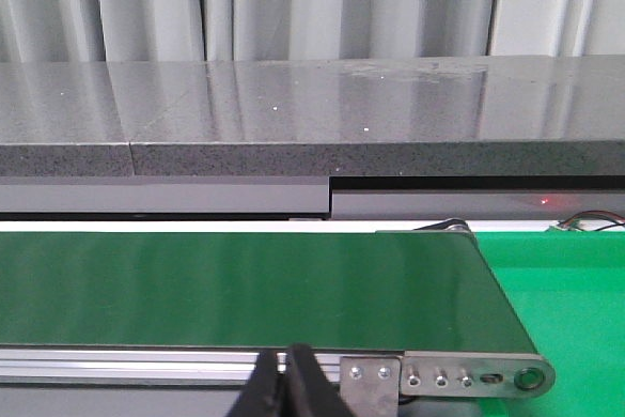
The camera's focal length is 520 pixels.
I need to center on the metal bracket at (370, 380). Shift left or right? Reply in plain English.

That's right.

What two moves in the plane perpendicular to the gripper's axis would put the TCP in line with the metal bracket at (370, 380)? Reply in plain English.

It's 1.8 inches to the right and 4.1 inches down.

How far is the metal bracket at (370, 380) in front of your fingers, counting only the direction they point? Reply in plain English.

Something like 6.1 inches.

